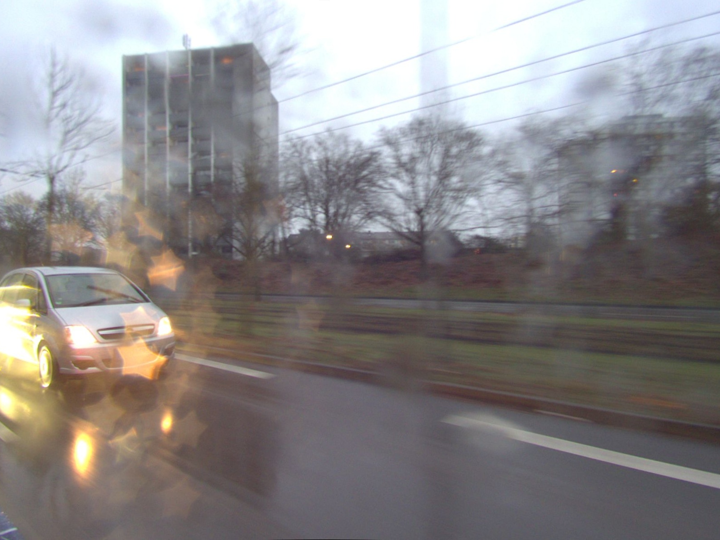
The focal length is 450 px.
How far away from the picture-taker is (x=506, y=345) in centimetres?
847

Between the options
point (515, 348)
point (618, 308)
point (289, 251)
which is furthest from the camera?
point (289, 251)

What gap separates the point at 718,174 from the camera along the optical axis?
3042 cm

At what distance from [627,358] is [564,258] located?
2251cm

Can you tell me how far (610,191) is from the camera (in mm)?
29071

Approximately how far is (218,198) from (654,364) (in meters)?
45.4

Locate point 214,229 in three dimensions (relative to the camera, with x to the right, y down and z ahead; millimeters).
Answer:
(-15593, -4219, 47201)

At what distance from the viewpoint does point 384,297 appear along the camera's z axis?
27950 millimetres

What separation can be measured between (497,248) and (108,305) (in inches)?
1220

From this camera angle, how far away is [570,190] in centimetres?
3309

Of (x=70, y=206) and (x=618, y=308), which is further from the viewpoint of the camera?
(x=70, y=206)

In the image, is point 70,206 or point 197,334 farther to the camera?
point 70,206

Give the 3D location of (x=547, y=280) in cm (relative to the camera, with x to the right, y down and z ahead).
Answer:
(1053, 57, 2619)

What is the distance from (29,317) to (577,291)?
2422cm

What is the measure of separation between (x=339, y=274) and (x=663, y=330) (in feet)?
82.7

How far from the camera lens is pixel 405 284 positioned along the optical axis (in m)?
30.3

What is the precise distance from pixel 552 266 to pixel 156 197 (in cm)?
2483

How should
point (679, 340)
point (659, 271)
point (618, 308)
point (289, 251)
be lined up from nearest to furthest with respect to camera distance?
point (679, 340)
point (618, 308)
point (659, 271)
point (289, 251)

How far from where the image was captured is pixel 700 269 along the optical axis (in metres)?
23.7

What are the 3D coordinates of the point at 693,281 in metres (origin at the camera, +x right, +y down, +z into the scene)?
(15.86, 0.55, 22.68)

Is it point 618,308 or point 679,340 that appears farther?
point 618,308

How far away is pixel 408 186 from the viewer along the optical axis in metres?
30.6

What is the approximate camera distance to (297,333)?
10.3 metres
